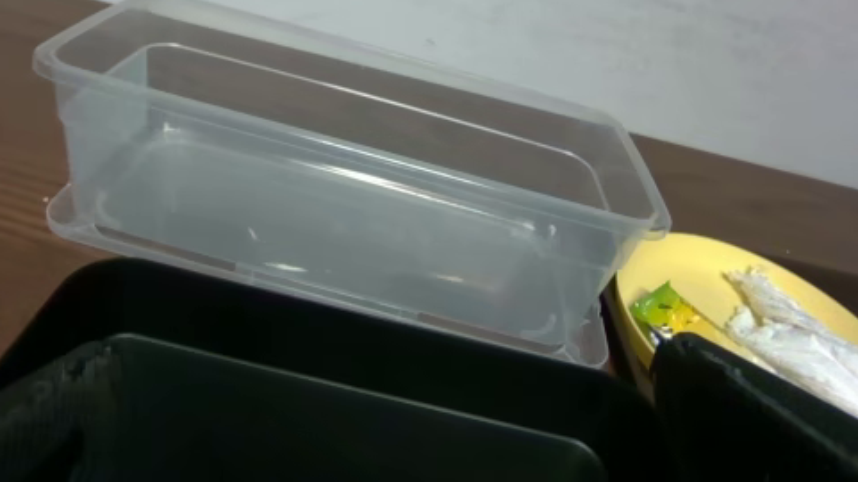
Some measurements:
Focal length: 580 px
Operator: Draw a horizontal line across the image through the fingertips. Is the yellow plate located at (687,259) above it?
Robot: yes
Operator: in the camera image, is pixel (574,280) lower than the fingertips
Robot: no
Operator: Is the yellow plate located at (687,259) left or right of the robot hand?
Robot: right
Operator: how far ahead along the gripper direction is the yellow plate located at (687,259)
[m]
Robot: 0.273 m
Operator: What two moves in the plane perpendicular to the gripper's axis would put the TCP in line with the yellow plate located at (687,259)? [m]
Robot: 0.219 m right / 0.173 m down
